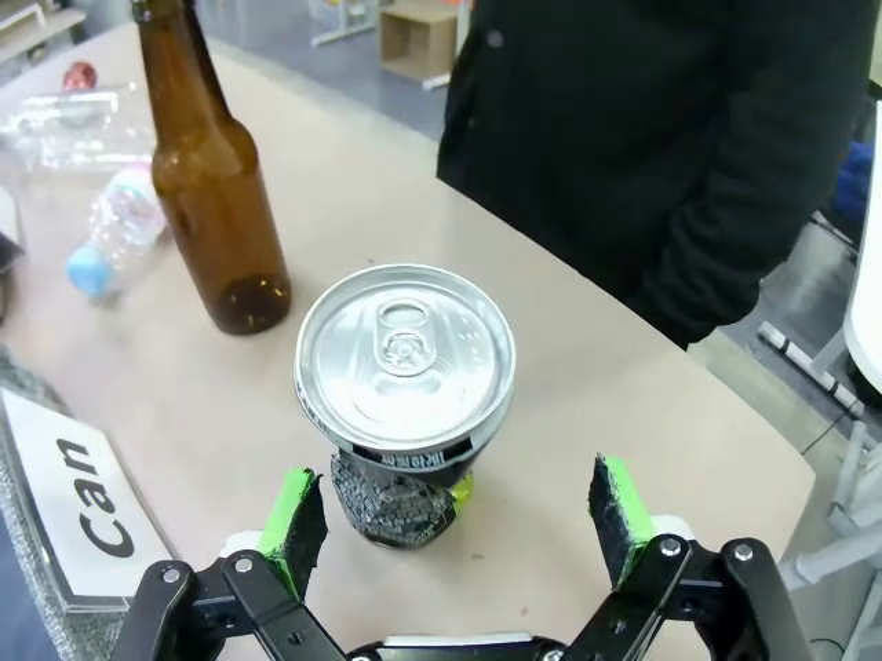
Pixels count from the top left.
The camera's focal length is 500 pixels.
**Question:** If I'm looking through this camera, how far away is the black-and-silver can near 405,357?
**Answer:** 12.5 centimeters

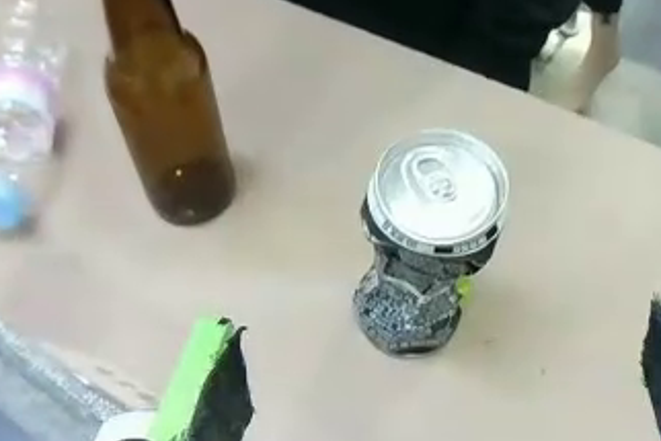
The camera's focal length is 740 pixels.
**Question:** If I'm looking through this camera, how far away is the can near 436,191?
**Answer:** 29.7 centimeters

